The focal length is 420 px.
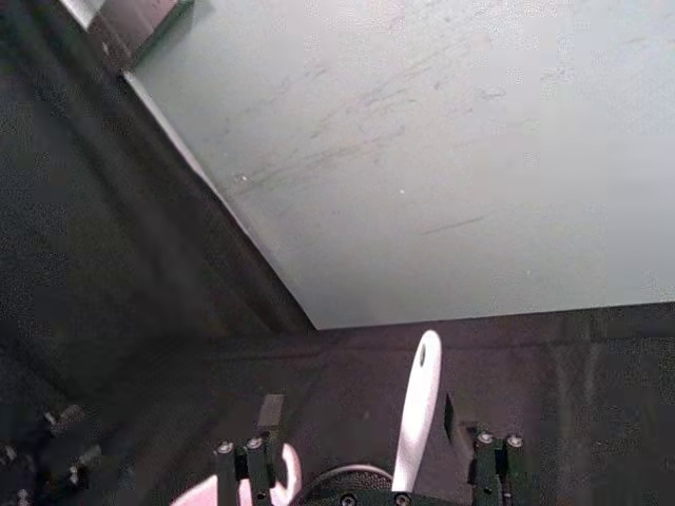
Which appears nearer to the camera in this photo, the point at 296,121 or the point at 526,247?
the point at 526,247

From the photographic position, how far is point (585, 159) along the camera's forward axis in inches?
22.51

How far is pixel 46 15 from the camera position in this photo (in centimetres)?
77.2

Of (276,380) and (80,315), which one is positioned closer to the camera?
(276,380)

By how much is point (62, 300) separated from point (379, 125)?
701mm

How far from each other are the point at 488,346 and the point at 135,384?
2.150ft

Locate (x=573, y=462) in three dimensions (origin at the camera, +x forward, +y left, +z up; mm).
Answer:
(269, -155, -137)

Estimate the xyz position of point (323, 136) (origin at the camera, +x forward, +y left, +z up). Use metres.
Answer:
(0.736, 0.024, 0.208)

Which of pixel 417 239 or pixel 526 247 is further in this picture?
pixel 417 239

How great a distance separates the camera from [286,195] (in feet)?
2.835

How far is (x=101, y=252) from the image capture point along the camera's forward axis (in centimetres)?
85.6

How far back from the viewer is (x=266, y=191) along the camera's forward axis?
2.892 ft

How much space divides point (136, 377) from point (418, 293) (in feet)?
1.890

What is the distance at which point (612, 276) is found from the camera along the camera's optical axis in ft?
2.160

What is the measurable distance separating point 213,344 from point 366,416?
15.81 inches

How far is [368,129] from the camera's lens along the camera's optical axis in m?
0.688

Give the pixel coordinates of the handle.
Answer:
[417, 416]

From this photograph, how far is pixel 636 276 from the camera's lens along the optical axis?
25.31 inches
